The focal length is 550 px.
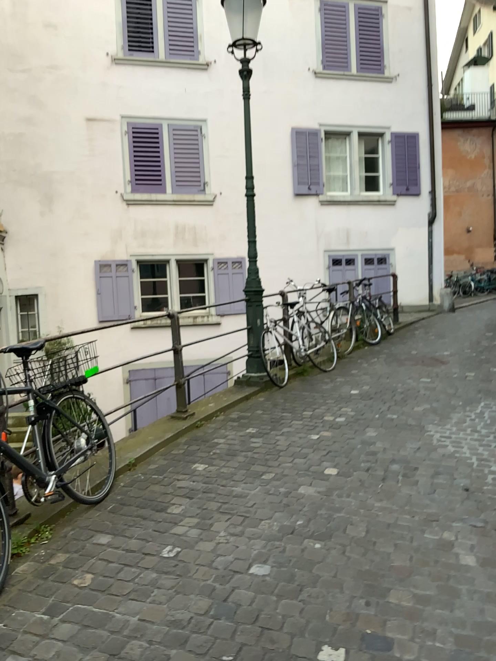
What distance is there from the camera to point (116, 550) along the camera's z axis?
2.72 meters

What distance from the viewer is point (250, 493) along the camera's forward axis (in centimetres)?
335

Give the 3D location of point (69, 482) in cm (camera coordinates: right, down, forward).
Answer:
(-111, 96, 344)

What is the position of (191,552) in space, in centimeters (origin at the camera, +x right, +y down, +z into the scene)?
(-28, 109, 268)

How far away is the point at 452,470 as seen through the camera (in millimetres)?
3561

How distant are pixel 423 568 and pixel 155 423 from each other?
2856 millimetres

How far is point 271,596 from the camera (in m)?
2.32

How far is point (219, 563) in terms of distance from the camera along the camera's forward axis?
2.59m

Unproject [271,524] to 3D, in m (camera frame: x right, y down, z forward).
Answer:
(0.12, 1.04, 2.95)

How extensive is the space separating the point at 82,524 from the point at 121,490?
0.45m

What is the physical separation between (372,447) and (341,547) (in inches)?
56.7

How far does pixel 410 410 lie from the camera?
15.8 feet

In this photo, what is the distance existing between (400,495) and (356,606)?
1090 millimetres

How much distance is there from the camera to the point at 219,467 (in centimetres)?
378

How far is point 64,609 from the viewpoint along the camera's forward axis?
229 centimetres

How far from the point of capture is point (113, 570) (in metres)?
2.55
